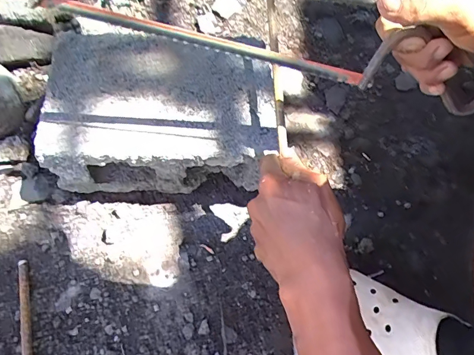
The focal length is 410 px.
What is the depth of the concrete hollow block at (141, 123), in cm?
54.3
